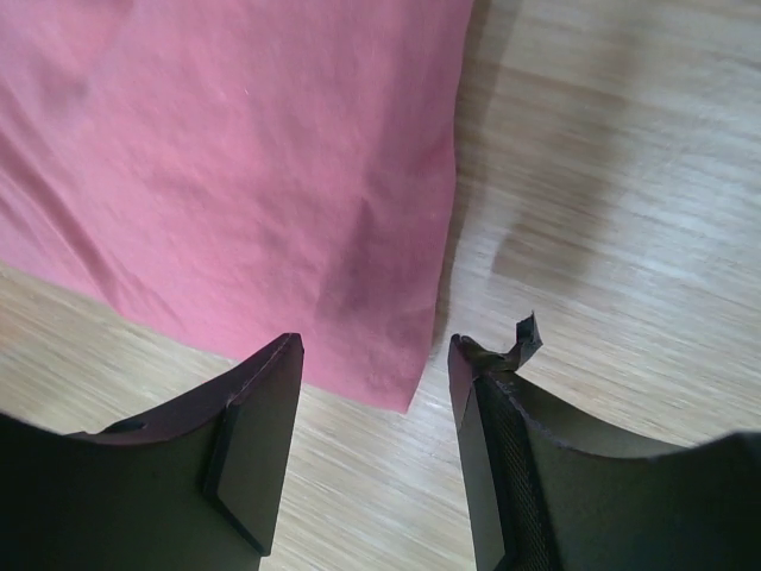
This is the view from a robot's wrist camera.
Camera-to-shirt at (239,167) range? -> 0.151 m.
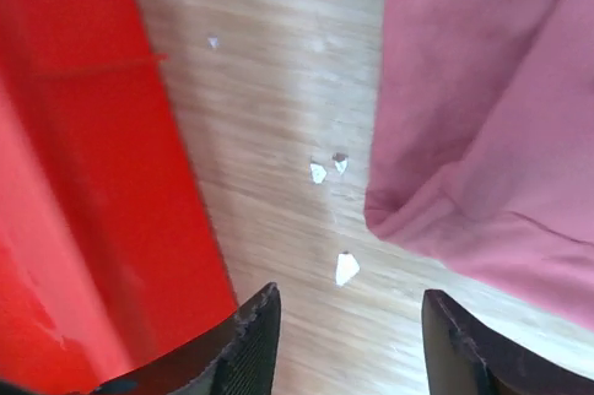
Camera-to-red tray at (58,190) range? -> 0.126 m.
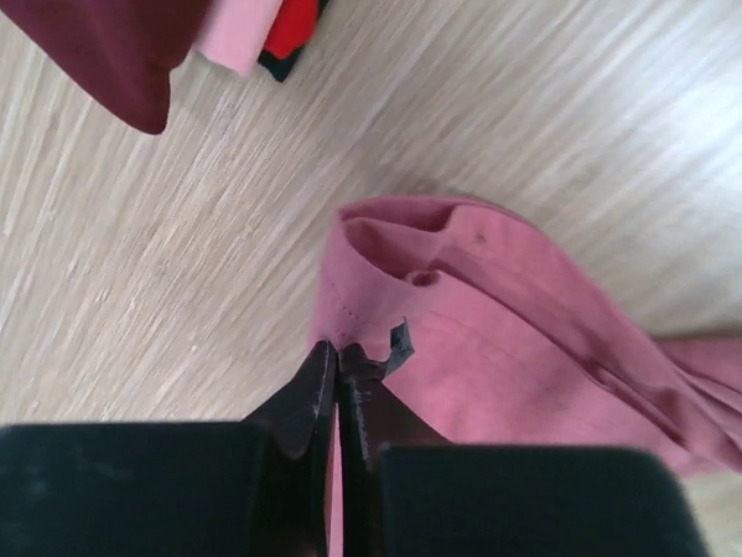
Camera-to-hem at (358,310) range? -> 0.169 m.
